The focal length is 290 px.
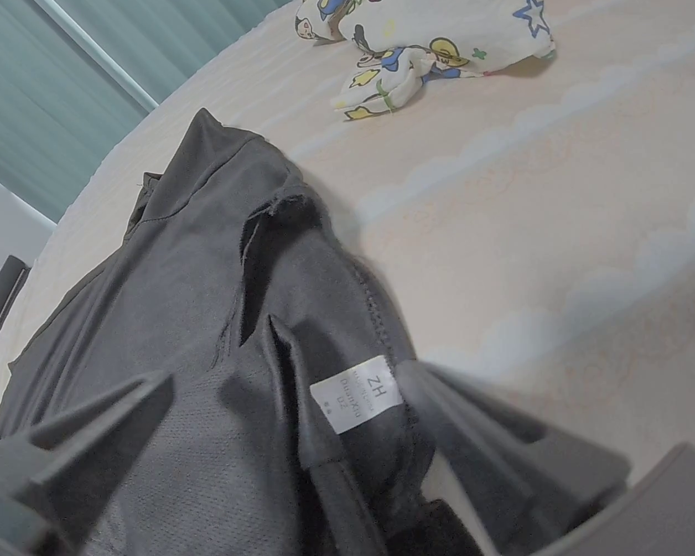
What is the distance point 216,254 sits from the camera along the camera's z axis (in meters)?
0.161

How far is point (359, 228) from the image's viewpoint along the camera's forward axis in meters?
0.131

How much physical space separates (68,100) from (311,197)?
1.986 meters

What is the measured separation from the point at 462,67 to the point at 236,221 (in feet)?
0.545

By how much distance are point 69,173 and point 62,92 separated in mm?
650

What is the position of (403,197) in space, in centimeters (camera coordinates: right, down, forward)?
(2.6, -3.5, 12.8)

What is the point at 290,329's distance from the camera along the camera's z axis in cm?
11.0

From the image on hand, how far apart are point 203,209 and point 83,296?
0.672ft

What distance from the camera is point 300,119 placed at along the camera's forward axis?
8.14 inches

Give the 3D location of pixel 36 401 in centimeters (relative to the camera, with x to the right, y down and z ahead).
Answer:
(-30.4, 14.8, 17.8)

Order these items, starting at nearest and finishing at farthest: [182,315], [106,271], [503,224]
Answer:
[503,224], [182,315], [106,271]

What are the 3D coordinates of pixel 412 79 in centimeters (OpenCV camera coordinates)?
(4.3, -11.0, 14.3)

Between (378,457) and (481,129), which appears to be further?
(481,129)

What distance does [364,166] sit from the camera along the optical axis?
0.485 ft

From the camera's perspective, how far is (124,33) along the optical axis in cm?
78.2

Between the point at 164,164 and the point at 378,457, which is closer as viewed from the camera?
the point at 378,457

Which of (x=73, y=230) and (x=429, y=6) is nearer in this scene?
(x=429, y=6)

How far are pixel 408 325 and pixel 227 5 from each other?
1532 mm

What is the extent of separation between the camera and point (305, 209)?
0.384 ft

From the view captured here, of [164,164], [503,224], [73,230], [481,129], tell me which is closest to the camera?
[503,224]

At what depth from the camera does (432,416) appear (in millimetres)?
78

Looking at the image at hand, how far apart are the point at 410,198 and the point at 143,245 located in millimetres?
222

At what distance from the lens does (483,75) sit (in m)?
0.138
